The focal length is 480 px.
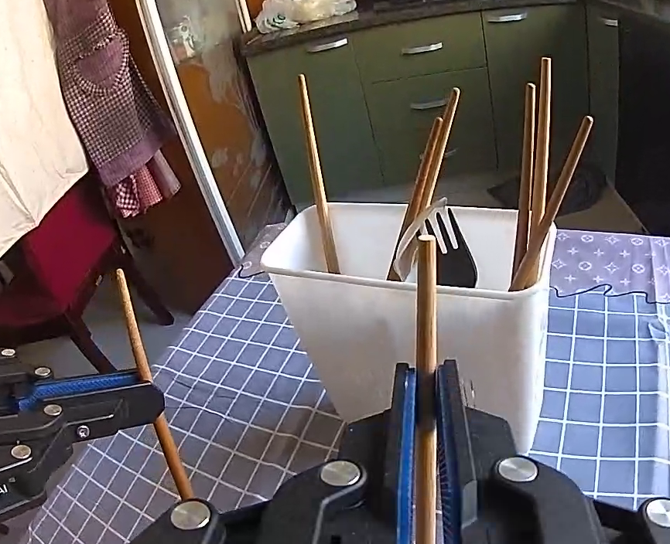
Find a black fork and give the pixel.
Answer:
[456,251]

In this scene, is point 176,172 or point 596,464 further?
point 176,172

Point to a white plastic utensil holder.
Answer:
(405,327)

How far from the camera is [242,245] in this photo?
1545mm

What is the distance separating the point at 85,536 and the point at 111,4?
4.020ft

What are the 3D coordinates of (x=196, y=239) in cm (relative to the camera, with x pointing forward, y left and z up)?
(149.1, 45.0, 10.3)

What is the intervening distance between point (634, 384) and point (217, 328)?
15.09 inches

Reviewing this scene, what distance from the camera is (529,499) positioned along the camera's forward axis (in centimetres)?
6.9

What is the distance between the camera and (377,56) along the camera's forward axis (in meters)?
1.597

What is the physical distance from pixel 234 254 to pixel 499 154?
110.8cm

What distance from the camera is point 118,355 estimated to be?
1654 mm

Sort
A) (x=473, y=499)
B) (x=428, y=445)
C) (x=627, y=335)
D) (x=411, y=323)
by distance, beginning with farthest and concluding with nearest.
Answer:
(x=627, y=335), (x=411, y=323), (x=428, y=445), (x=473, y=499)

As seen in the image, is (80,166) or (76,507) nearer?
(76,507)

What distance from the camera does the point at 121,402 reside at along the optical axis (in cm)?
16.6

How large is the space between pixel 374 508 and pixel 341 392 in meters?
0.223

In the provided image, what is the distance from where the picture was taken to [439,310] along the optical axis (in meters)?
0.203

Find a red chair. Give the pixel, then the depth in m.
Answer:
(66, 258), 1.244 m

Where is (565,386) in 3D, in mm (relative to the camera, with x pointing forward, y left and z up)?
(309, -164, -85)

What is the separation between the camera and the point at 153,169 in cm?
133.6

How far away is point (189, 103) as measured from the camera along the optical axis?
1270mm
